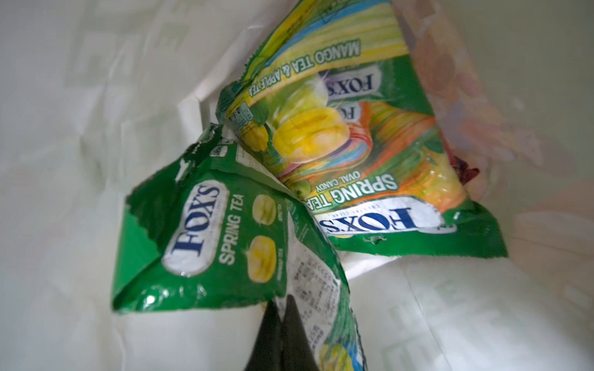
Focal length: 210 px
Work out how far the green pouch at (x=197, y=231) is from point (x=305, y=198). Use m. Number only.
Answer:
0.090
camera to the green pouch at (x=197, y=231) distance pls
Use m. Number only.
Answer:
0.073
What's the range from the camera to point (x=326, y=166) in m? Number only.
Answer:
0.133
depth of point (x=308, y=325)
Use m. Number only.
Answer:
0.088
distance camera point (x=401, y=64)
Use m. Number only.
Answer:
0.100
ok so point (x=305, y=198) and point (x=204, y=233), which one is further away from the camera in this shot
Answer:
point (x=305, y=198)
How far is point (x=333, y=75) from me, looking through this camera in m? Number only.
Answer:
0.108
